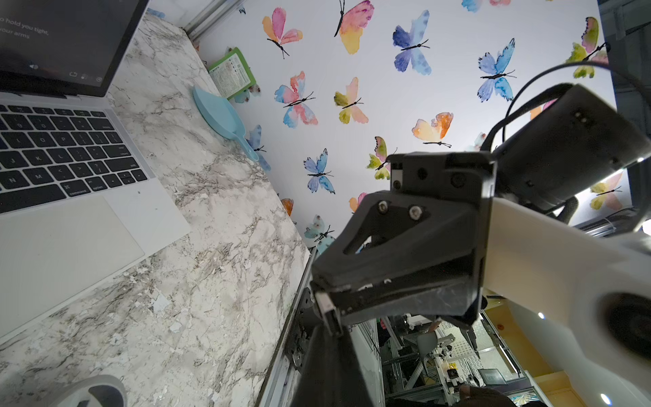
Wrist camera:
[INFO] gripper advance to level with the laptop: 16.9 cm.
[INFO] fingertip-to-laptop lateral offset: Left: 27.5 cm.
